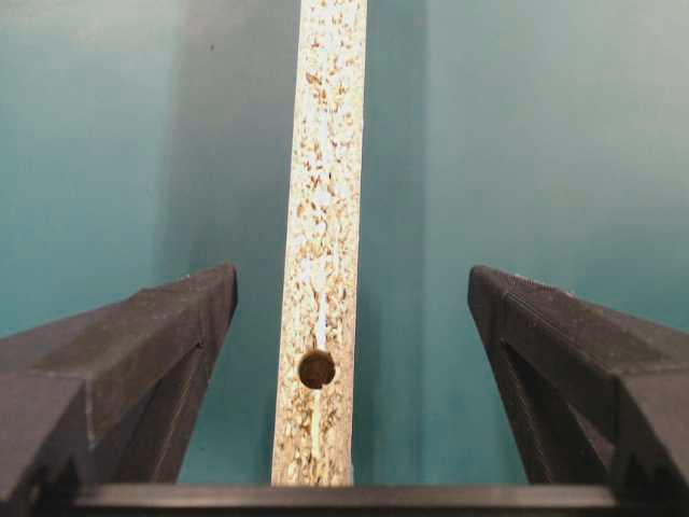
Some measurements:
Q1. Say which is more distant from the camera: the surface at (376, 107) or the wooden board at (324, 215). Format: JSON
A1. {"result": "surface at (376, 107)"}

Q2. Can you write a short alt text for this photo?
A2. A narrow strip of speckled chipboard with a round hole lies on a blue-green surface between two dark gripper fingers.

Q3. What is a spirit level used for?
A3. It is used to check whether a surface is perfectly horizontal or vertical.

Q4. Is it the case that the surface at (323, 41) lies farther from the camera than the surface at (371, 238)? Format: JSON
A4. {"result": false}

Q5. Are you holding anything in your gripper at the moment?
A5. No, your fingers are open and nothing is held between them.

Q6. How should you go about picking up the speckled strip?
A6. Line up your fingers with its two long sides and close them gently, so the crumbly chipboard isn't damaged.

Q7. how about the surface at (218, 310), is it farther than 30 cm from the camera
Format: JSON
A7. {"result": false}

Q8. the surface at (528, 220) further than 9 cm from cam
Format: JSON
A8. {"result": true}

